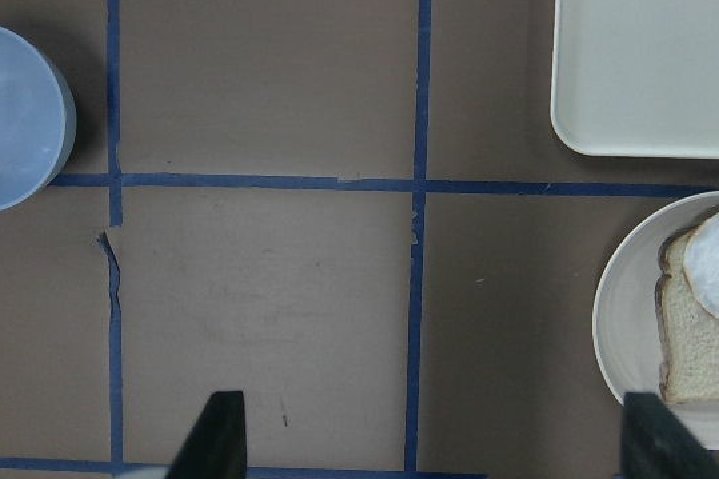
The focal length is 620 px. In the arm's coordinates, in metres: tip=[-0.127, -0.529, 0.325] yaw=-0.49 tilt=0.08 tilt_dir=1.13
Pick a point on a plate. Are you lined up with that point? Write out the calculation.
Plate: at (618, 324)
Going straight down, the gripper lands at: (402, 245)
Error right in the image ~ 0.166 m
Error up in the image ~ -0.065 m
Image right, in the arm's axes = (cos(yaw), sin(yaw)) = (cos(-0.49), sin(-0.49)) = (0.882, -0.471)
Image up, in the arm's axes = (-sin(yaw), cos(yaw)) = (0.471, 0.882)
Move = error right * image right + error up * image up = 0.166 * (0.882, -0.471) + (-0.065) * (0.471, 0.882) = (0.116, -0.136) m
New position = tip + move = (-0.127, -0.529) + (0.116, -0.136) = (-0.011, -0.665) m
Length of the move = sqrt(0.116**2 + (-0.136)**2) = 0.179 m
Lined up (within 0.02 m)? 0.179 >= 0.02, so no
